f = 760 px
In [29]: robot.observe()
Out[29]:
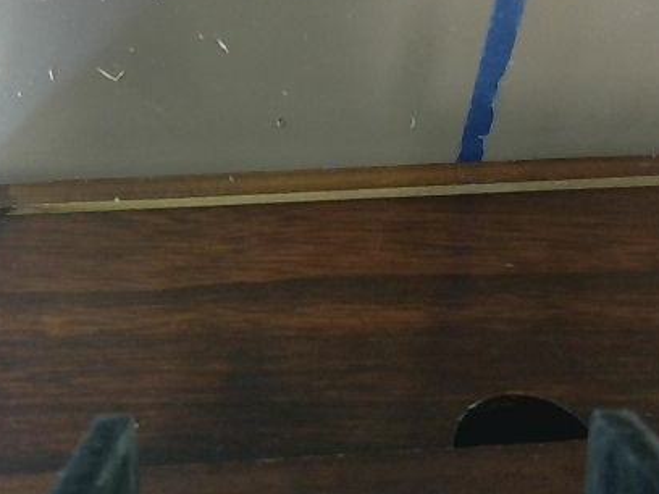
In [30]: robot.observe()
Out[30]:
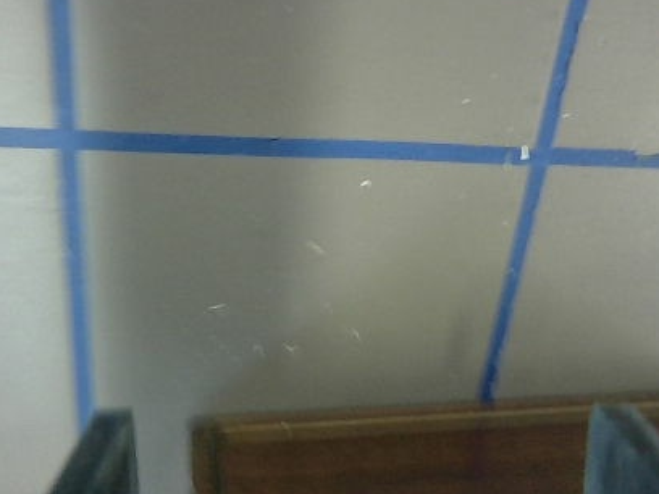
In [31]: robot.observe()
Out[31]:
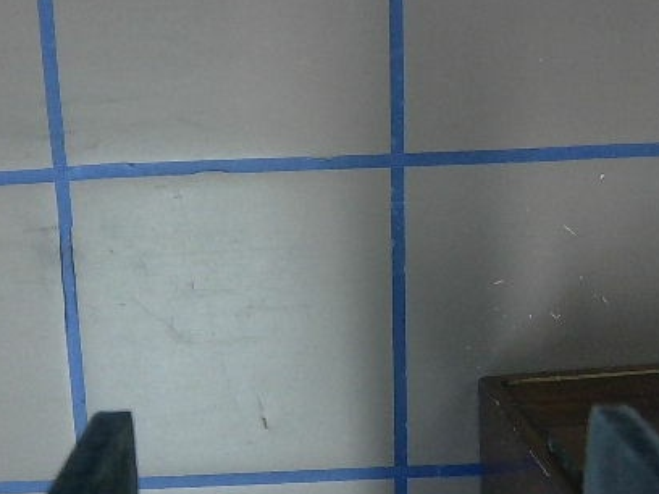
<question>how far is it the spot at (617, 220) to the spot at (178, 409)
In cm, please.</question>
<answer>35.0</answer>
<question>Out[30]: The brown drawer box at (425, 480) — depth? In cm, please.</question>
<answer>40.7</answer>
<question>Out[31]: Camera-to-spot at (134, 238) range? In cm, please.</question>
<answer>53.9</answer>
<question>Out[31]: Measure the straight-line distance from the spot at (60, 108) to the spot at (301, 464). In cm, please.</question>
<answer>31.4</answer>
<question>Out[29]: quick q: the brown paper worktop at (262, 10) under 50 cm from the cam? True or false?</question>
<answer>True</answer>
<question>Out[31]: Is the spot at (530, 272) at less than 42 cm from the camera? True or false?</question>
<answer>False</answer>
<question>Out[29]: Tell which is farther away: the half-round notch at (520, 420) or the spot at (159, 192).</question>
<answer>spot at (159, 192)</answer>
